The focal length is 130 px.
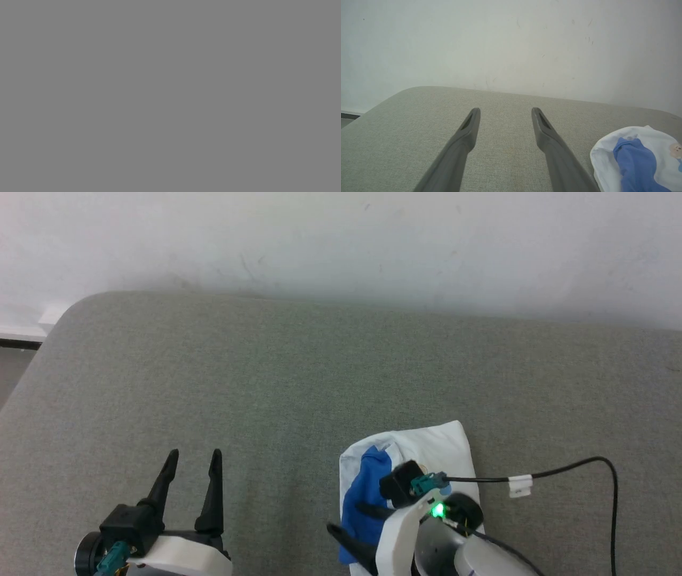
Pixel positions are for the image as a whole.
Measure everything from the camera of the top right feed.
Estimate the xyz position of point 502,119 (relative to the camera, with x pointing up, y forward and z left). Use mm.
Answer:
(-66, 315, 18)

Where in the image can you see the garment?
(634,151)

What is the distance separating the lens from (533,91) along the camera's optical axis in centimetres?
63.2

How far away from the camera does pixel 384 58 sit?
60.9 centimetres

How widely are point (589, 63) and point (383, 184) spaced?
69.9cm

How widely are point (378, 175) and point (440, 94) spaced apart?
26.1 cm

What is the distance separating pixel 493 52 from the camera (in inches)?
22.13

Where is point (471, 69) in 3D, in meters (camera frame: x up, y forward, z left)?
(0.106, 0.604, 0.176)

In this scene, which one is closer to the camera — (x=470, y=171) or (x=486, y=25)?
(x=470, y=171)

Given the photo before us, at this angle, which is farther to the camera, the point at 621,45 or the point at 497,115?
the point at 621,45

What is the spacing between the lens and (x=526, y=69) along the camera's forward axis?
23.10 inches

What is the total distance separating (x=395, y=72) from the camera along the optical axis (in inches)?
25.25

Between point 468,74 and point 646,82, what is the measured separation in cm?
83.3

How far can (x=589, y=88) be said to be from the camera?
1.987ft

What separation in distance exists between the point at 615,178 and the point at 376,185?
36.6 centimetres

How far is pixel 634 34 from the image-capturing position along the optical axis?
490 mm

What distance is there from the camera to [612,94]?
0.614m
